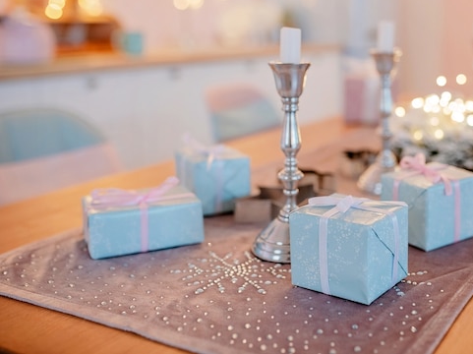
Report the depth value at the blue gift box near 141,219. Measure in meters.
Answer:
Roughly 1.208 meters.
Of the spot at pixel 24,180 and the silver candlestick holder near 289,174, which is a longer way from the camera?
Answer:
The spot at pixel 24,180.
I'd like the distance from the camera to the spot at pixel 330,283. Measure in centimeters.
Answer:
Close to 108.1 centimeters.
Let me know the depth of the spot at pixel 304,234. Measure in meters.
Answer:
1.089 meters or so.
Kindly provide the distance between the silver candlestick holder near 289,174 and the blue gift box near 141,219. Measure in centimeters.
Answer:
About 20.3 centimeters, straight-line.
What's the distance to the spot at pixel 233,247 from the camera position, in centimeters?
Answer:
That's 124.7 centimeters.
